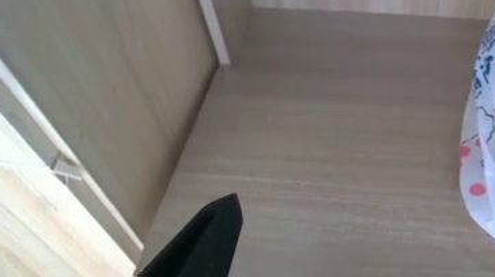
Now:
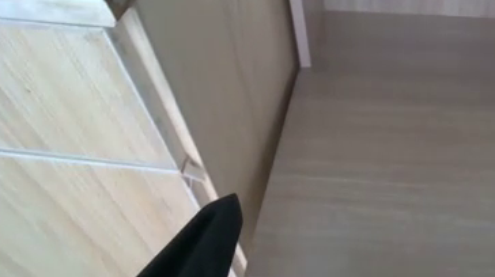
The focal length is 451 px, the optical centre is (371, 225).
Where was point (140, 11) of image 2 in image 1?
out of view
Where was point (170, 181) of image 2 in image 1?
[44, 178]
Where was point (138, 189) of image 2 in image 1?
[15, 186]
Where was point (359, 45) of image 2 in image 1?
[283, 42]
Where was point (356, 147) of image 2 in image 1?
[266, 145]
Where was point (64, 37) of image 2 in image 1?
out of view
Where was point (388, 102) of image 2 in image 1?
[304, 100]
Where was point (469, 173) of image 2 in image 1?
[376, 171]
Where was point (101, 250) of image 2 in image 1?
[2, 248]
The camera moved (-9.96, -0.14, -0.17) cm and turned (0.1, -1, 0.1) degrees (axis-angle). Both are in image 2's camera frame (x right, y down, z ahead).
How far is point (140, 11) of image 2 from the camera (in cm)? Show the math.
In image 1: out of view, so can't triangulate
Depth by eye ≈ 28.0 cm
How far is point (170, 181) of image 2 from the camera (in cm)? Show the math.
In image 1: (44, 178)
Lens distortion: too large to triangulate
Depth by eye ≈ 38.8 cm
